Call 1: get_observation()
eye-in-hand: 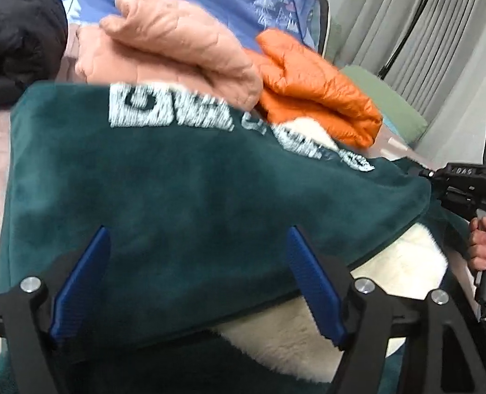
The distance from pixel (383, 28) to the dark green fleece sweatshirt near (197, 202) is 166 centimeters.
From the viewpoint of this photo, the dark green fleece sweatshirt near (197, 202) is 16 centimeters away.
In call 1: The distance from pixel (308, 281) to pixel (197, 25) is 31 centimeters.
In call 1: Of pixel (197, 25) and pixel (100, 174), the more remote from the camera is pixel (197, 25).
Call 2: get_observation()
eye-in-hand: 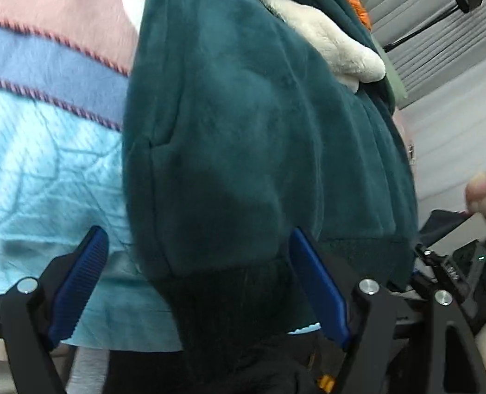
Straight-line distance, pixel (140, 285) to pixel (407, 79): 167 centimeters.
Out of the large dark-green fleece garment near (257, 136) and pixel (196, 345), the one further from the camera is the large dark-green fleece garment near (257, 136).
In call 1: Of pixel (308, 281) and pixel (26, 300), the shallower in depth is pixel (26, 300).
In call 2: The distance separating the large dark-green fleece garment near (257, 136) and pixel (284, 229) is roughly 5 centimeters.
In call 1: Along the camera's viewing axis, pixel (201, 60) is 30 centimeters out.
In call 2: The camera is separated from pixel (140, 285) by 12 centimeters.
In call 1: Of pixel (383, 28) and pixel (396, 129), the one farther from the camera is pixel (383, 28).
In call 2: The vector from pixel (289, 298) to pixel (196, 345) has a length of 6 centimeters.
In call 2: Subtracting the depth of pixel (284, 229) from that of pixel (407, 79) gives 116 centimeters.
